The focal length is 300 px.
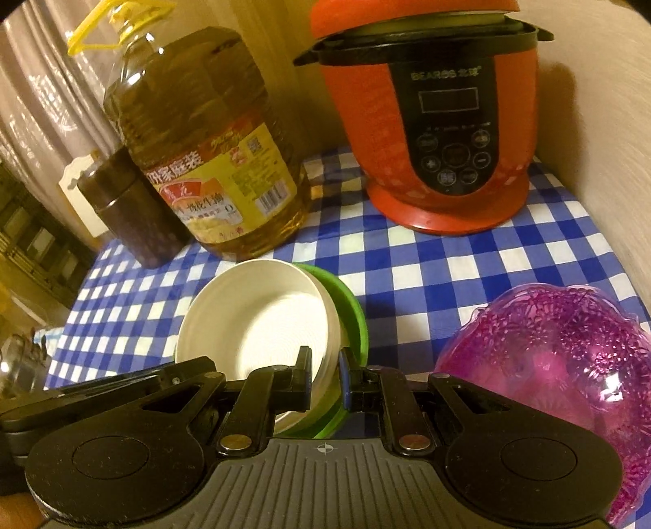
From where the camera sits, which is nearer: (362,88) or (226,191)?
(362,88)

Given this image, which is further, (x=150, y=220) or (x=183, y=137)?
(x=150, y=220)

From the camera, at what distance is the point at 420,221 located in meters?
0.30

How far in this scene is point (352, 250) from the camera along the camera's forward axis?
327mm

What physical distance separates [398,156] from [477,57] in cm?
11.2

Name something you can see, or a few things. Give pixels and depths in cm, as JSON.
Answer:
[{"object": "purple bowl", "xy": [561, 366], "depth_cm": 16.7}]

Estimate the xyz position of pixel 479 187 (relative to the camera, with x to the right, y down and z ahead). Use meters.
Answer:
(0.134, -0.081, 0.232)

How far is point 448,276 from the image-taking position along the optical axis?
268mm

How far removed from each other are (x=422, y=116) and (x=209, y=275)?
0.31 meters

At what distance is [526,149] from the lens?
21.9cm

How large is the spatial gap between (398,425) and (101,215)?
0.49 m

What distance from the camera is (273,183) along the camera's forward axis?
0.31 metres

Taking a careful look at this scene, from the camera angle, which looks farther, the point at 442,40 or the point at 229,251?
the point at 229,251

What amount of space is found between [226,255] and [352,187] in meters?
0.19

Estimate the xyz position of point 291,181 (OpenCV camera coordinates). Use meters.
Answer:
(-0.038, -0.114, 0.335)

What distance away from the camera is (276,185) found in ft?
1.04

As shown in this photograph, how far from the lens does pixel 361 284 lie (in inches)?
11.64

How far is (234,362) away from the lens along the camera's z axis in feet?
0.67
